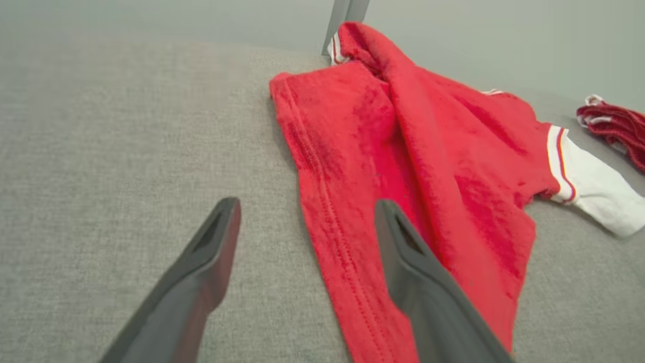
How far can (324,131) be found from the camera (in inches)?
8.74

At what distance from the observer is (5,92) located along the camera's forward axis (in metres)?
0.216

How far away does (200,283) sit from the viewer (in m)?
0.071

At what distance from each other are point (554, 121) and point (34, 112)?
54.3cm

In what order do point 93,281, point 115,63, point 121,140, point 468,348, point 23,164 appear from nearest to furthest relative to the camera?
point 468,348 < point 93,281 < point 23,164 < point 121,140 < point 115,63

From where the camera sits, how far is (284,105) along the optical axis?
24.7cm

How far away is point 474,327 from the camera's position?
0.069 meters

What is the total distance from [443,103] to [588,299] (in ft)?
0.662

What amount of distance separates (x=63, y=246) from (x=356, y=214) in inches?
6.03

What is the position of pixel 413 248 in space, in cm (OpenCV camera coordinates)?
(2.4, 1.7, 8.9)

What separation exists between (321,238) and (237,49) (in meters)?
0.274

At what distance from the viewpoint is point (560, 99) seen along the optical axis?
541mm

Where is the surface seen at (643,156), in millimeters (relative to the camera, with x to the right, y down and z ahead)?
(362, -28, 397)

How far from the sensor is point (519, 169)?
0.944 ft

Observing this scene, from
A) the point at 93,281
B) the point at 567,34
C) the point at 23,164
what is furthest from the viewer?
the point at 567,34

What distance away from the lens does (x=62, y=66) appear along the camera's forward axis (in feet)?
0.844

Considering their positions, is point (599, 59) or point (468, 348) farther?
point (599, 59)

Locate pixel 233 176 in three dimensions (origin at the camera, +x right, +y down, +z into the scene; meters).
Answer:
(-0.057, -0.003, 0.211)

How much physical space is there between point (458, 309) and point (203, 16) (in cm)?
70.6

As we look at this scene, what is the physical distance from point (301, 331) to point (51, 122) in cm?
20.8

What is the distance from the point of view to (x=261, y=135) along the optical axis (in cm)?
25.0

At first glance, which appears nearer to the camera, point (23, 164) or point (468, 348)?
point (468, 348)
